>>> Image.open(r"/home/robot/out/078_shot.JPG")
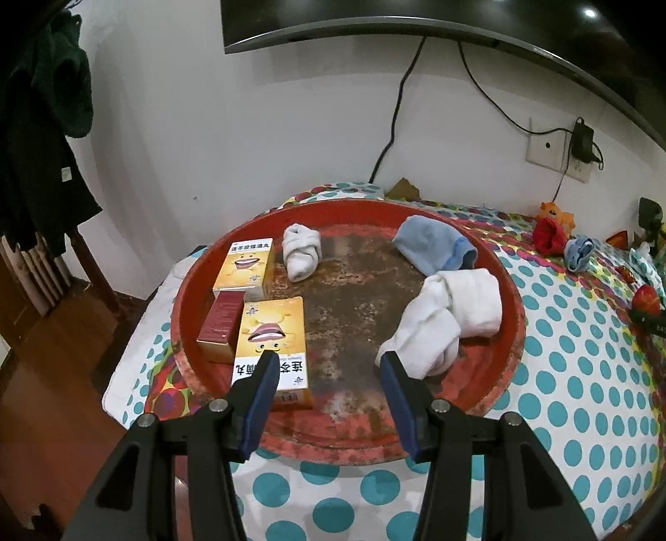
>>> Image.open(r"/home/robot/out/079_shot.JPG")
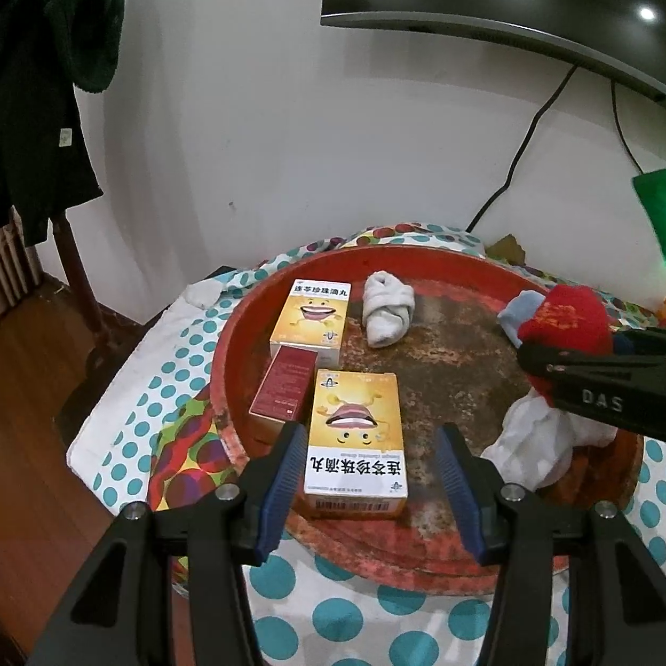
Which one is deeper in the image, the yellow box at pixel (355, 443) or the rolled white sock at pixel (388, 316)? The rolled white sock.
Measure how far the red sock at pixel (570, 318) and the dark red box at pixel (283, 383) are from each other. 17.7 cm.
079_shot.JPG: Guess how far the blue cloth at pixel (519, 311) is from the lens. 27.3 cm.
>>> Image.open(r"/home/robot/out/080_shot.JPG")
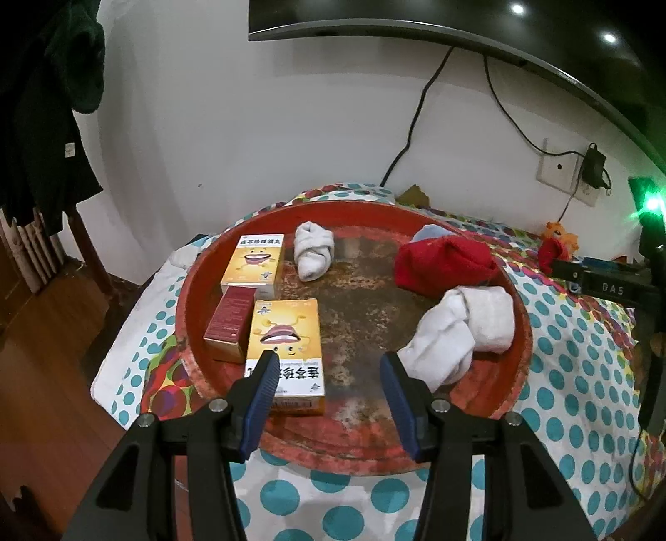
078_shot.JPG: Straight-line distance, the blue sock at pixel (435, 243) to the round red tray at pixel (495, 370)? 14.6 cm.
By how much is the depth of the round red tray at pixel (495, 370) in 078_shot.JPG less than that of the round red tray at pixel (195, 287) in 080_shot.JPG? 6.0 cm.
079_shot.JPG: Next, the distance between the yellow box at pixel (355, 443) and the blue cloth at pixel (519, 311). 19.5 cm.
